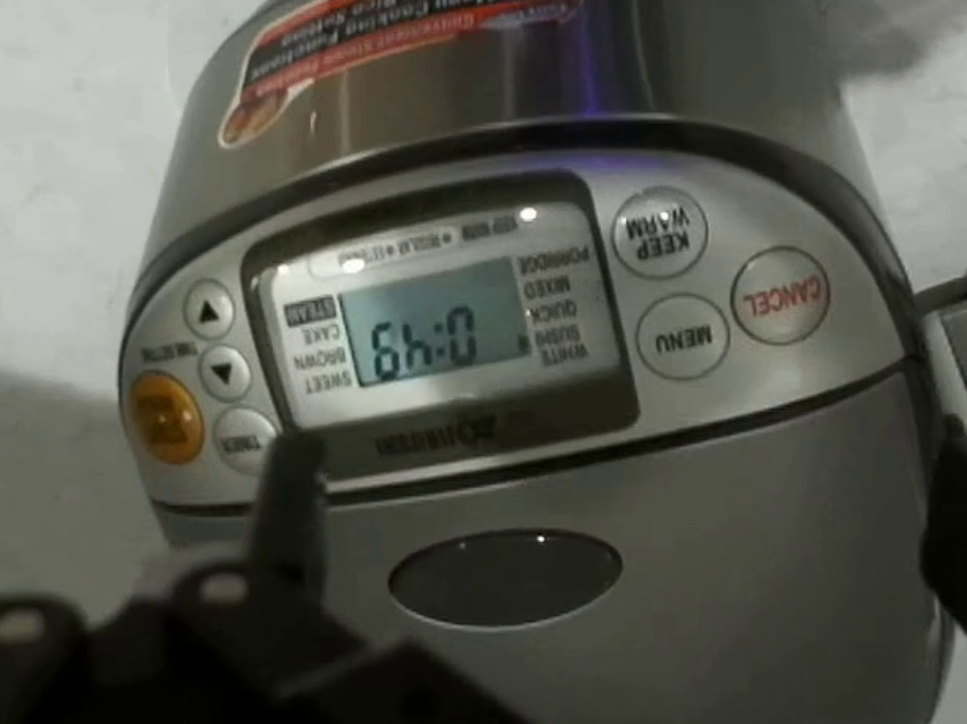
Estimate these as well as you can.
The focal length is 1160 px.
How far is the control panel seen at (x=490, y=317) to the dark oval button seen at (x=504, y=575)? I'd say 0.067 meters.
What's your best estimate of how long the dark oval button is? Somewhere around 0.057 meters.
